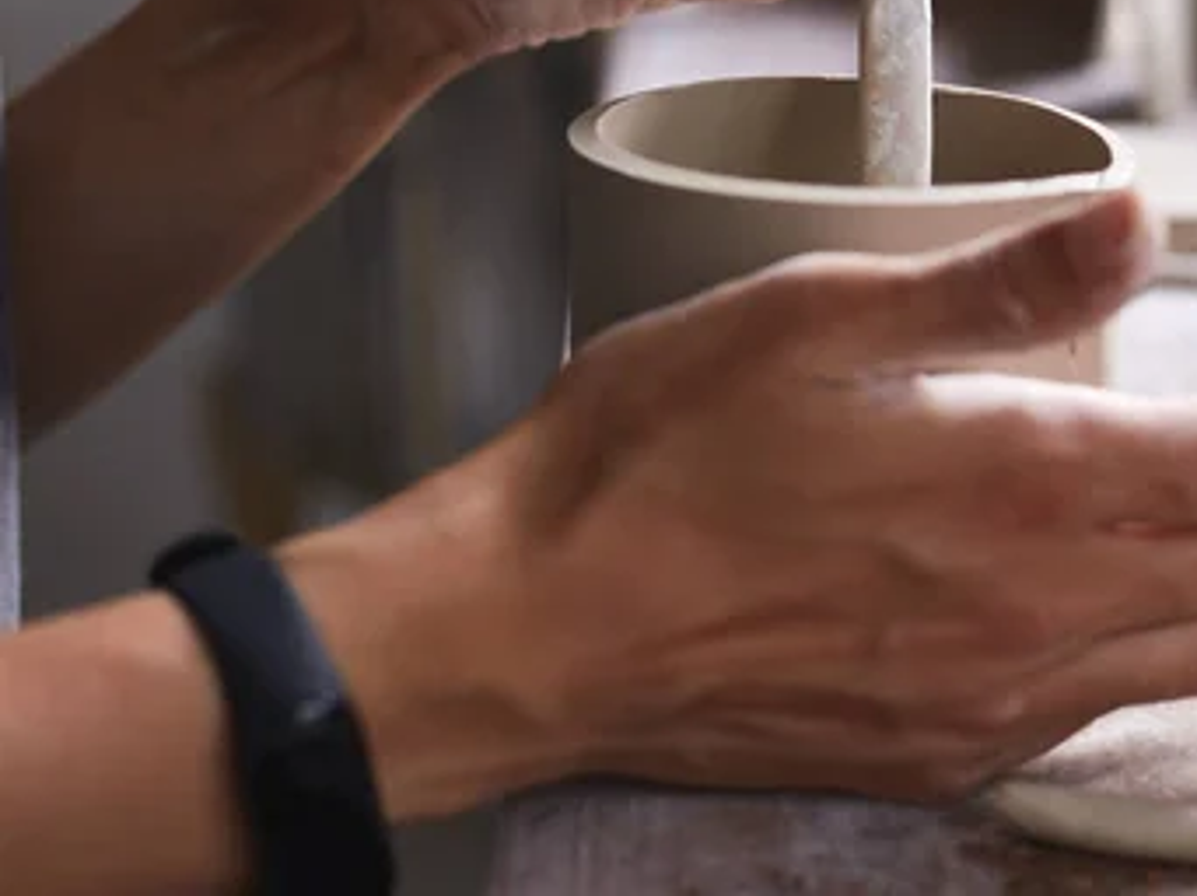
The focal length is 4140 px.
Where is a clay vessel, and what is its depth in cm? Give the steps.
Position in the image: (803, 190)
Edge pixels: (572, 197), (1125, 183)
Span in the image = √((1125 − 572)² + (197 − 183)²) = 553 px
Physical span ≈ 9.6 cm
Depth = focal length × physical span / span in the image = 4140 × 9.6 / 553 = 71.9 cm
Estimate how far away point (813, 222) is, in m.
0.694
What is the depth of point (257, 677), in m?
0.648
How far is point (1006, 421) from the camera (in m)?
0.660
